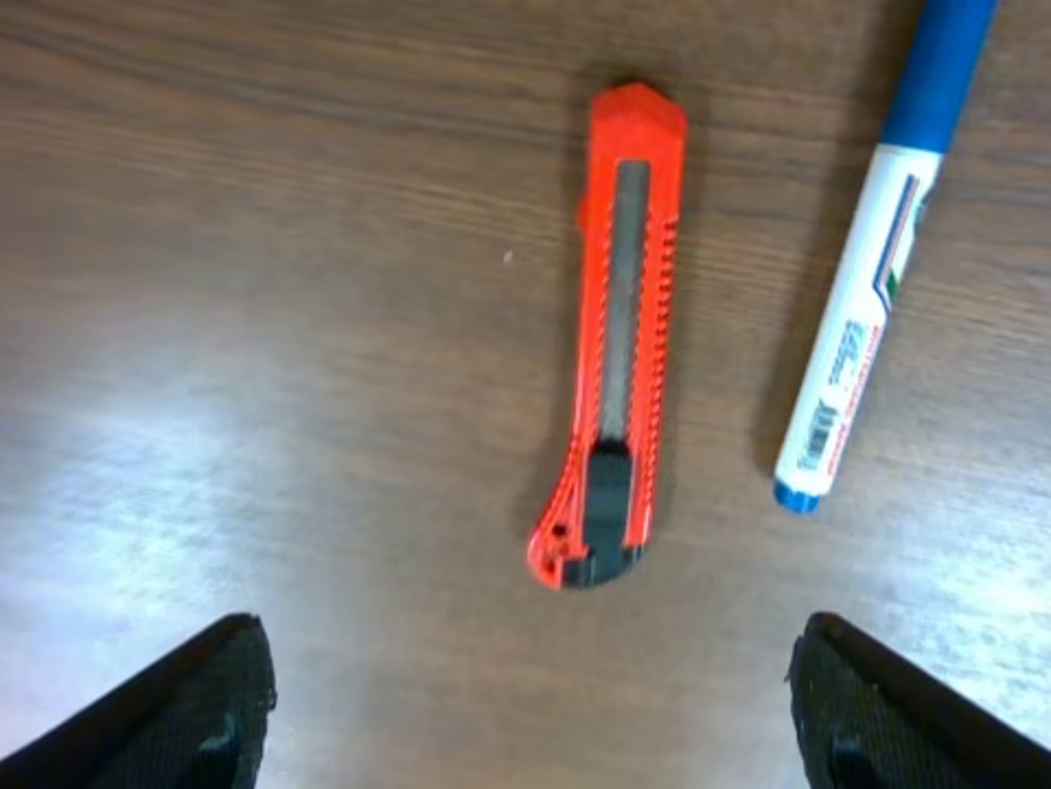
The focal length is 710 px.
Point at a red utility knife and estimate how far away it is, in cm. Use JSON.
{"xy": [590, 538], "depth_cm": 21.6}
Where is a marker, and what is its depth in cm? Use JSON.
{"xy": [916, 139], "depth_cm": 16.5}
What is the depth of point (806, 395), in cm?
19.3
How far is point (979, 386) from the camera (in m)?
0.20
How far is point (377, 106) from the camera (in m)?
0.19
